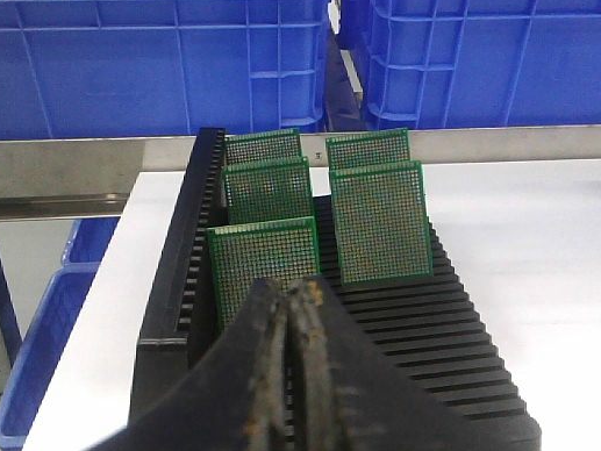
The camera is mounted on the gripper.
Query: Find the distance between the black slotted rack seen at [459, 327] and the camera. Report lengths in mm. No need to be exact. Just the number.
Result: 335
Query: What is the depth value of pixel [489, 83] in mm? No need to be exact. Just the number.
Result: 570
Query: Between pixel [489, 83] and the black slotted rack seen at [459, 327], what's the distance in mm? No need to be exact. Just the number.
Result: 325
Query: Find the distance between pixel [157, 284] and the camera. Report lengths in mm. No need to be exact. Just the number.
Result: 265
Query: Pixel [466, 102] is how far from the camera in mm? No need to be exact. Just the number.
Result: 583
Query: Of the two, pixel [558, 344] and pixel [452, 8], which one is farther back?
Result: pixel [452, 8]
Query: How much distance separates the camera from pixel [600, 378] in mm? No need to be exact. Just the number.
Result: 348
